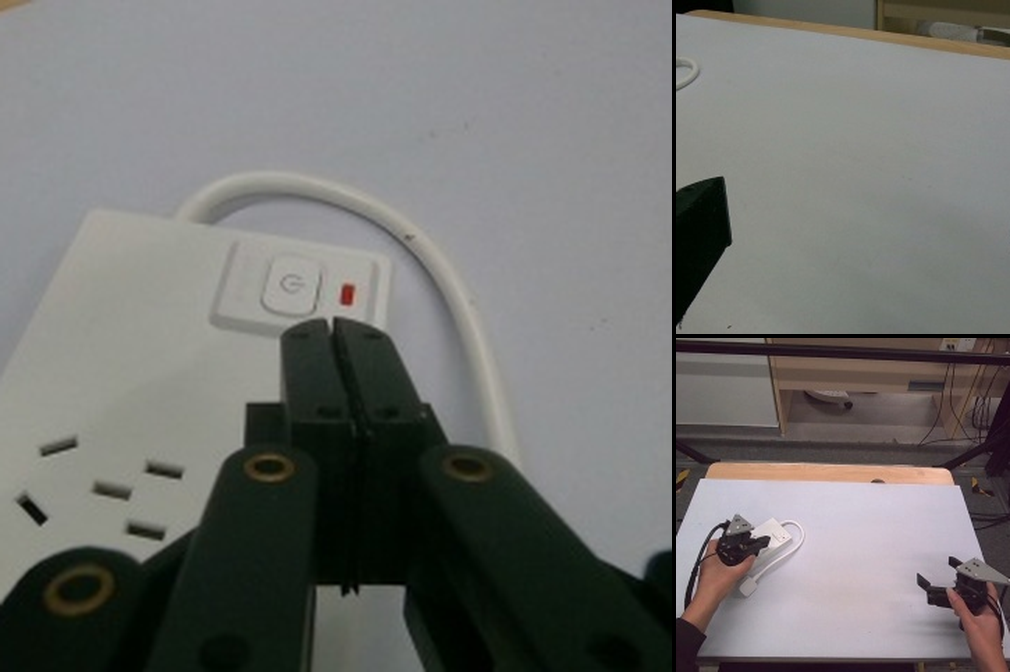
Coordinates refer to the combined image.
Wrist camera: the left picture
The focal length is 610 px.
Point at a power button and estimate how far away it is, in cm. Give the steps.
Location: (293, 287)
Edges: (268, 281), (316, 291)
Size in the image = √((316 − 268)² + (291 − 281)²) = 49 px
Physical size ≈ 1.3 cm
Distance = focal length × physical size / size in the image = 610 × 1.3 / 49 = 16.2 cm
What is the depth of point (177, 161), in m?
0.216
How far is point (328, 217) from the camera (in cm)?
20.0
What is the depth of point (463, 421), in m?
0.160
